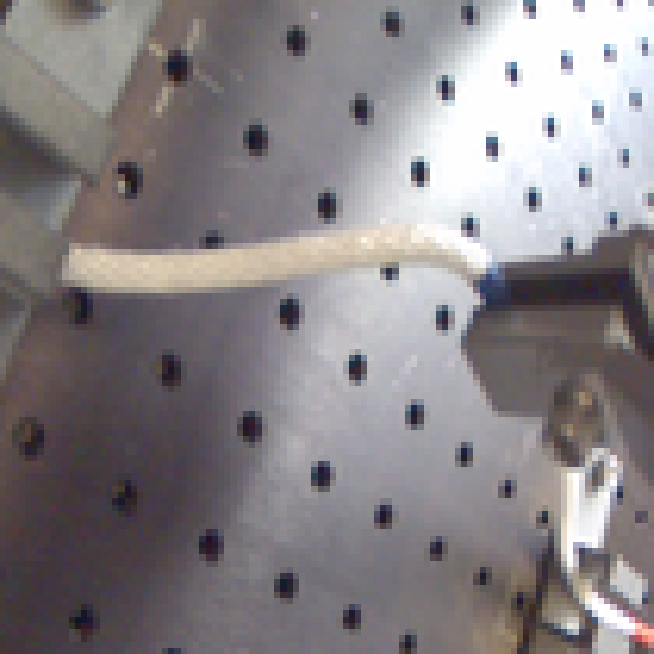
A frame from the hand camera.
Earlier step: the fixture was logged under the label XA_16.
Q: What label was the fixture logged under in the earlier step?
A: XA_16
Q: Tell me how far into the scene the spot at pixel (x=171, y=127) sits, measured from the camera. Give it in mm.
A: It's roughly 150 mm from the lens.
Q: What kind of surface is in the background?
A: A grey tabletop with a grid of holes
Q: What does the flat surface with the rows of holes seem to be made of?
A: It seems to be made of metal.
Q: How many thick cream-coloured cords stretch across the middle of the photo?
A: Just one
